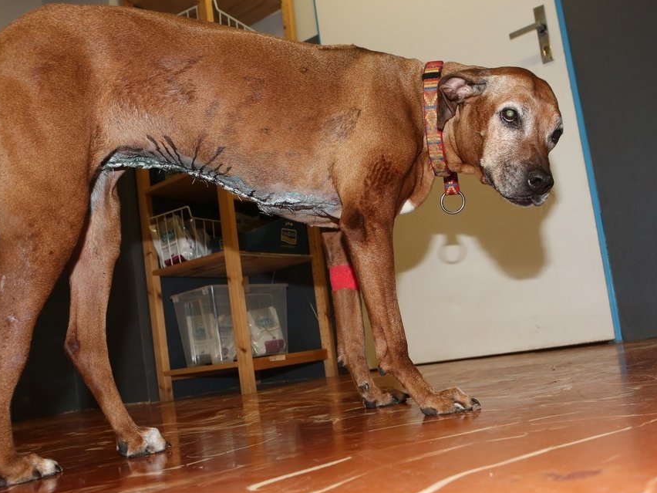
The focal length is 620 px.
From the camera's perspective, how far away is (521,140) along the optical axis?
6.72 ft

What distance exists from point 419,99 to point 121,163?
99 centimetres

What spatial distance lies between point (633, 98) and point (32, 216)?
309 cm

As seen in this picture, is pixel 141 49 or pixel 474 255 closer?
pixel 141 49

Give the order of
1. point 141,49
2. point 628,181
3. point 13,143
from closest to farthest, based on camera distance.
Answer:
point 13,143, point 141,49, point 628,181

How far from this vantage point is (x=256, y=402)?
280 centimetres

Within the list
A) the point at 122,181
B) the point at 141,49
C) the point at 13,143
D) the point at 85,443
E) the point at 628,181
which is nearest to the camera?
the point at 13,143

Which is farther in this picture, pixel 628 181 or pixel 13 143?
pixel 628 181

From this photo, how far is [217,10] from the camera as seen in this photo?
397 centimetres

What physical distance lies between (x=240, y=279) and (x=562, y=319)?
71.2 inches

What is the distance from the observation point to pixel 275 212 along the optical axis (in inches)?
86.3

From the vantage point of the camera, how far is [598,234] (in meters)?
3.33

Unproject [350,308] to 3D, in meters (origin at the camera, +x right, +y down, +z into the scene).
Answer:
(0.08, 0.22, 2.24)

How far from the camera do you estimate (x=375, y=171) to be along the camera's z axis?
187cm

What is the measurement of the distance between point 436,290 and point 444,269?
0.46 feet

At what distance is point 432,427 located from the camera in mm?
1397

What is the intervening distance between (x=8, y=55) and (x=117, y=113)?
279 millimetres

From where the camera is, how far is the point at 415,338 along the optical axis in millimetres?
3913

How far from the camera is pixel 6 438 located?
1.34 metres

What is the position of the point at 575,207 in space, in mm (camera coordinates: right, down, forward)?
(1327, -211, 3372)

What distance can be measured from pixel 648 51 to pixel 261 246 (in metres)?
2.40

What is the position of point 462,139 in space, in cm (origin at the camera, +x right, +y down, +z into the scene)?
(45, -36, 213)
